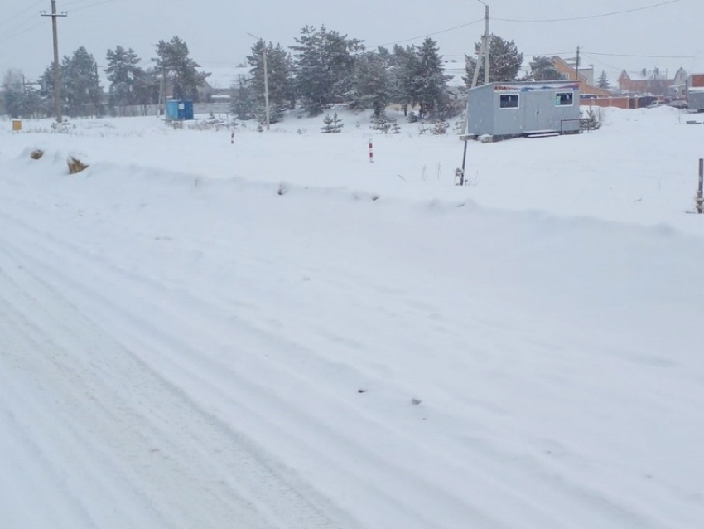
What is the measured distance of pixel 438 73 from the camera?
62219 millimetres

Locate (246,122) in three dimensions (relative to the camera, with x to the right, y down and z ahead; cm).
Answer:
(-942, -1267, 7306)

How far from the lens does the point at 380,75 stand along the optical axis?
214 feet

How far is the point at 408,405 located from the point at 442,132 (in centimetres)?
4201

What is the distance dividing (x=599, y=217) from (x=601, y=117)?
134ft

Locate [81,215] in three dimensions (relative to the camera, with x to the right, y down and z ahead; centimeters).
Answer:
(-488, -87, 1479)

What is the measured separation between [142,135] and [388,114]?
33.2 metres

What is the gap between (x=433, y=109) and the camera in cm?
6406

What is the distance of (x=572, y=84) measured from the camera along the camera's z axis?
42.8 m

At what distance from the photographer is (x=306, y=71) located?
236 ft

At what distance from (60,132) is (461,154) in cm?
2270

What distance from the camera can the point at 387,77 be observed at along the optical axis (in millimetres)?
65688

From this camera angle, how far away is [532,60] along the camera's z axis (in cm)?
7875

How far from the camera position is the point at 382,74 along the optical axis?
65.1m

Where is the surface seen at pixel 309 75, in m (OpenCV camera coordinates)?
(-3.74, -16.61, 71.88)

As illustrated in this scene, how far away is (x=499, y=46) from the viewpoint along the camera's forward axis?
2341 inches
